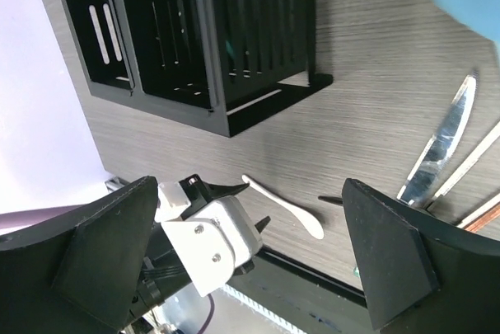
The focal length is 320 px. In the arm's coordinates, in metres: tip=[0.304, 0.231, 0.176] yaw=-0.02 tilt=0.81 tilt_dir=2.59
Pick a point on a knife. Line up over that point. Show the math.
Knife: at (414, 194)
Where the gripper would land: (387, 96)
Gap right in the picture: about 0.039 m
Gap up in the picture: about -0.076 m
Picture right, in the arm's axes = (cos(yaw), sin(yaw)) = (cos(-0.02), sin(-0.02)) = (1.000, -0.020)
Picture up, in the arm's axes = (-sin(yaw), cos(yaw)) = (0.020, 1.000)
Move = gap right * picture right + gap up * picture up = 0.039 * (1.000, -0.020) + (-0.076) * (0.020, 1.000) = (0.037, -0.077) m
Target = tip + move = (0.304, 0.231) + (0.037, -0.077) = (0.341, 0.154) m
Distance to move = sqrt(0.037^2 + (-0.077)^2) = 0.085 m
Lined up before the move (within 0.02 m)? 0.085 >= 0.02, so no
